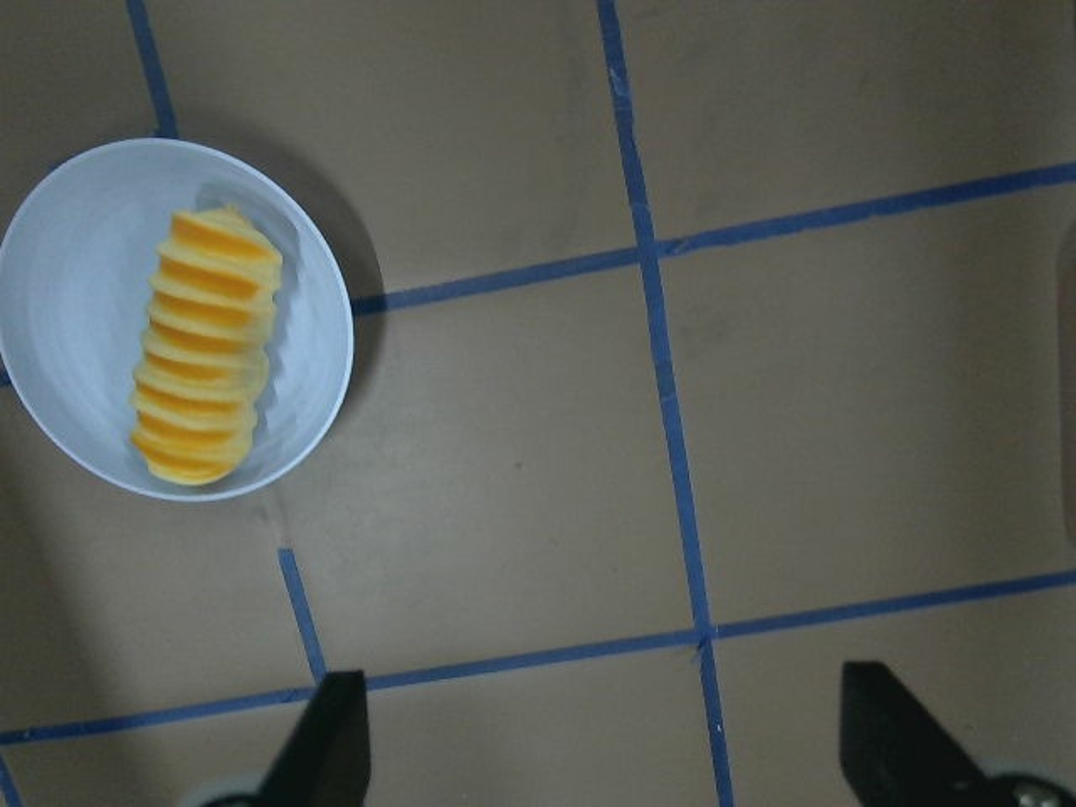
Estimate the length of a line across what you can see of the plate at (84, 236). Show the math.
Real size ≈ 20.0 cm
Edge pixels: (176, 140), (176, 500)
Apparent size = 500 - 140 = 360 px
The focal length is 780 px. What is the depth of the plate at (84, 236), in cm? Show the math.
Distance from the camera = focal length · real size / apparent size = 780 · 20.0 / 360 = 43.3 cm
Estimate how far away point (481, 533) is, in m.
0.475
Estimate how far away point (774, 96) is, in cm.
40.9
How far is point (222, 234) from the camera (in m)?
0.404
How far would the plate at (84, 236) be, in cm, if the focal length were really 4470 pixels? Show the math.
Distance from the camera = focal length · real size / apparent size = 4470 · 20.0 / 360 = 248.3 cm
